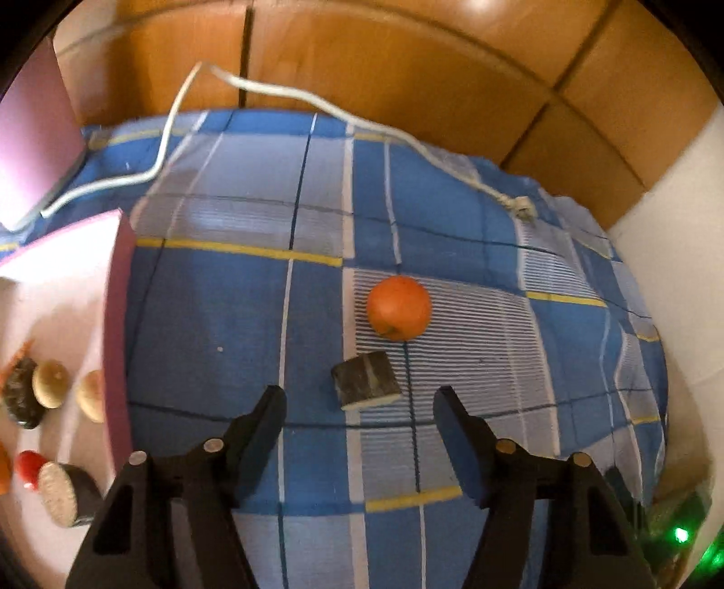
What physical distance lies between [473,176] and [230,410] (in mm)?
342

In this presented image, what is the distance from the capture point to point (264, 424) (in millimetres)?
79

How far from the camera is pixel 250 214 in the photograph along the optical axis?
180 millimetres

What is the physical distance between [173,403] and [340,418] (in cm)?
9.1

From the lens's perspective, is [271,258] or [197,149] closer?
[271,258]

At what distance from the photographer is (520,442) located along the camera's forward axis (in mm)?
160

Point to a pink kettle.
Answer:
(32, 136)

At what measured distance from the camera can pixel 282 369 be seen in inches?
5.67

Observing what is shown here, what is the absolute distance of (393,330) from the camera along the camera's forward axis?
15.0 centimetres

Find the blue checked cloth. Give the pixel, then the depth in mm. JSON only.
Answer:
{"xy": [226, 308], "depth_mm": 148}

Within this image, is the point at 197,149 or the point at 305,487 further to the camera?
the point at 197,149

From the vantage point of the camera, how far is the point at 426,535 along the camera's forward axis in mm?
119

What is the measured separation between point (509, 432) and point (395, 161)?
0.813 ft

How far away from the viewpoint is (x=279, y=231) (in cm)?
18.0

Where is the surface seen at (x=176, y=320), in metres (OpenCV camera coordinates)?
(-0.105, 0.003, 0.136)

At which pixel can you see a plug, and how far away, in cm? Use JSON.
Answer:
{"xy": [521, 206], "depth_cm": 25.9}

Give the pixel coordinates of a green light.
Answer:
[679,535]

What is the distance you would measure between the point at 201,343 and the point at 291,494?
0.093 metres

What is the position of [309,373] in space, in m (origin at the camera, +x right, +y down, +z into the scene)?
(-0.027, 0.032, 0.147)

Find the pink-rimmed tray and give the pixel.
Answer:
(119, 317)

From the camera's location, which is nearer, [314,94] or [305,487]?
[305,487]

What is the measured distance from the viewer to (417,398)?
0.520ft
